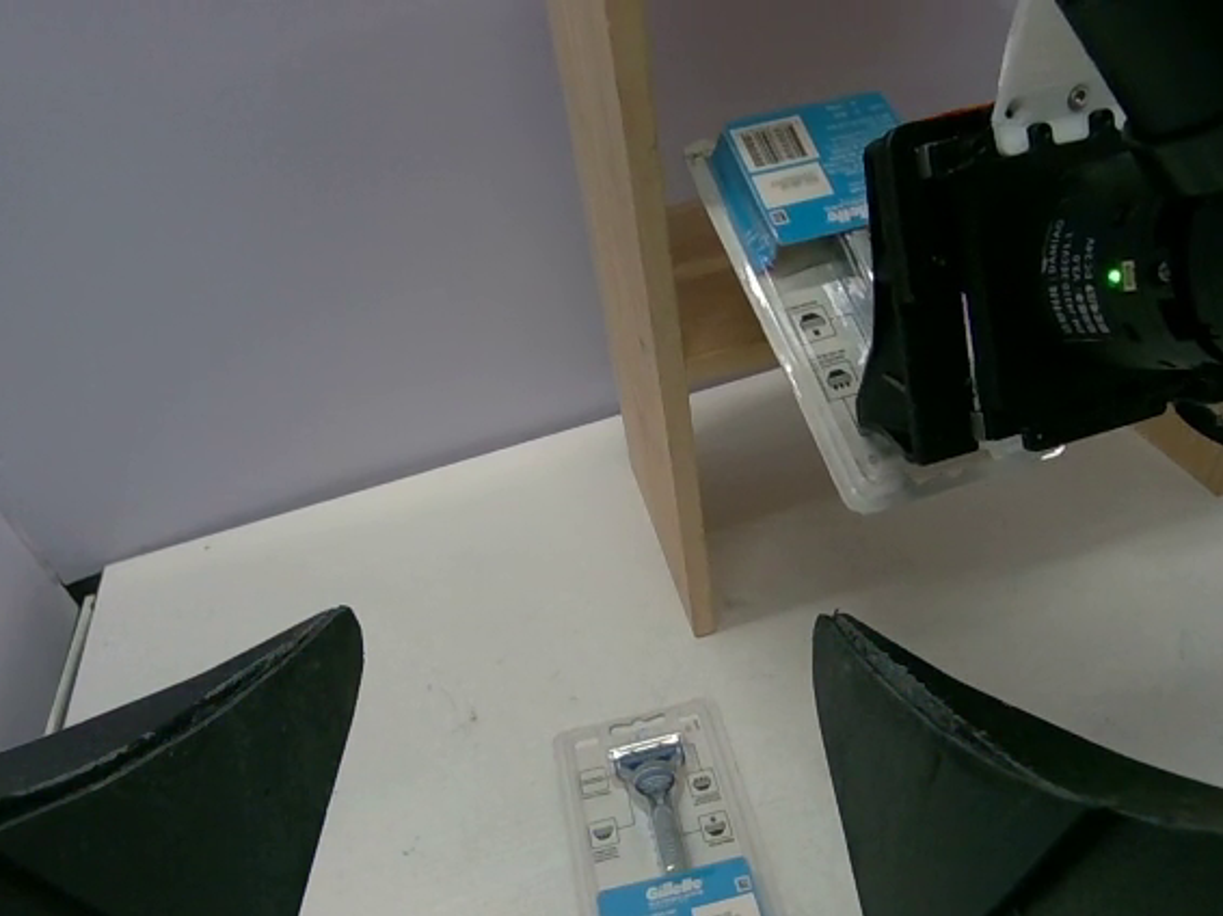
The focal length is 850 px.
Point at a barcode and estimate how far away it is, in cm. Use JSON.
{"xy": [778, 141], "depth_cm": 37.8}
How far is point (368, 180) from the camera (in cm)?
59.6
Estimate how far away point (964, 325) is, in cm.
25.5
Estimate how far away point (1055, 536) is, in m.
0.589
